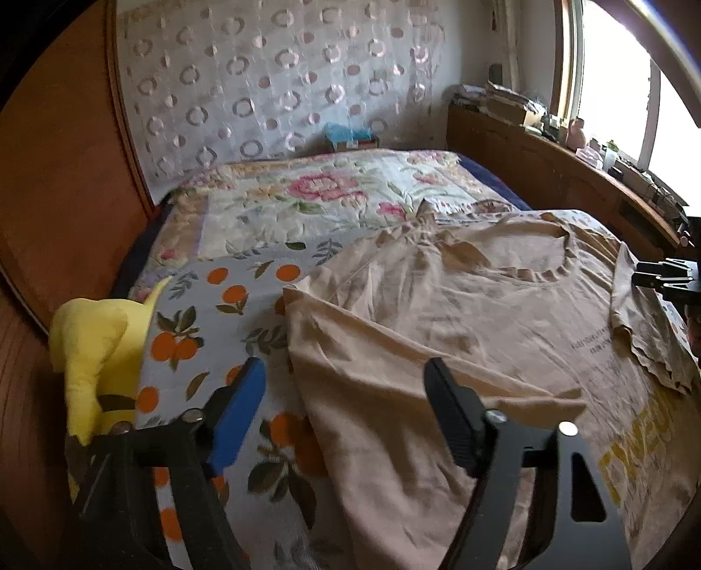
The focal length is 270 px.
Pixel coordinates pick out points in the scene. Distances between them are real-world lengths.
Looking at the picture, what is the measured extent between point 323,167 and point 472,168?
0.708m

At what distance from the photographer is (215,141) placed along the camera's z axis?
139.7 centimetres

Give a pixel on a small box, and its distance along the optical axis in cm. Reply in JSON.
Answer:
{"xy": [351, 138], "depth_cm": 154.5}

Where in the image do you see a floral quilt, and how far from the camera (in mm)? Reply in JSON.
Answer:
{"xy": [316, 193], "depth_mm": 870}

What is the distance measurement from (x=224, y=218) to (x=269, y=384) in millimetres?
743

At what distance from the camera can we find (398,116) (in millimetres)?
1609

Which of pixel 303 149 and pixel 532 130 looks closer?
pixel 532 130

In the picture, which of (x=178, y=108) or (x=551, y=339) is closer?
(x=551, y=339)

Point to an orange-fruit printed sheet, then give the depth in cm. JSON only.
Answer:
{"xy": [210, 316], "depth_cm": 18.3}

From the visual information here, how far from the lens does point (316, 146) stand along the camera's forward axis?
1.656m

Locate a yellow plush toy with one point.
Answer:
[97,347]

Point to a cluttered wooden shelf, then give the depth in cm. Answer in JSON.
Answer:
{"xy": [548, 149], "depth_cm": 99.6}

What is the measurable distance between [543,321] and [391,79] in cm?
193.5

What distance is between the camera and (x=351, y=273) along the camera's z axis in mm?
202

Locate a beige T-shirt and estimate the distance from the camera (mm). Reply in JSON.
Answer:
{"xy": [460, 316], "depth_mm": 174}

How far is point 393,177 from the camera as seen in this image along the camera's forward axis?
3.193 feet

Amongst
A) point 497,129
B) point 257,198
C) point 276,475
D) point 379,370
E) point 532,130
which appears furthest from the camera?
point 497,129

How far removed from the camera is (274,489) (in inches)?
4.16

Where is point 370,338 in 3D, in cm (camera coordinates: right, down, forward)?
(1.6, 2.6, 15.6)

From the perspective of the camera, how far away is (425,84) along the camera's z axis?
4.739 ft

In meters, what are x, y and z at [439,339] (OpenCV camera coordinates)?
(0.060, 0.028, 0.161)

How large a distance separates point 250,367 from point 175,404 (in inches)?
3.25

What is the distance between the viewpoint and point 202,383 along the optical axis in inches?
5.72
